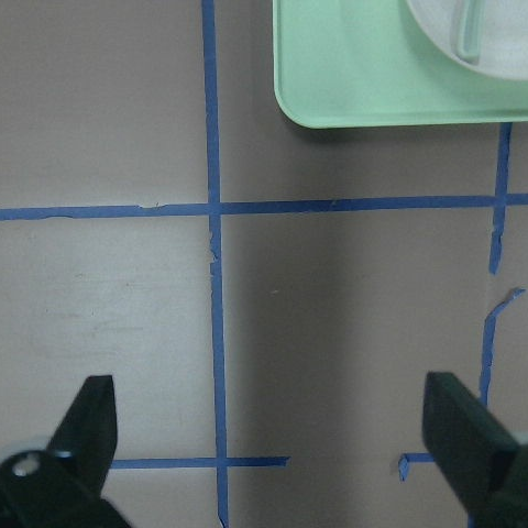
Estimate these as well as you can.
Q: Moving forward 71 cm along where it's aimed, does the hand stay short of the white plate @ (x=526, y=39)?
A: No.
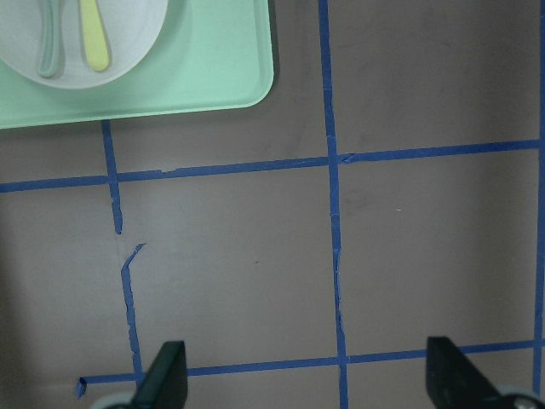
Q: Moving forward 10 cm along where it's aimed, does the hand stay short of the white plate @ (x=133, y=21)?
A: Yes.
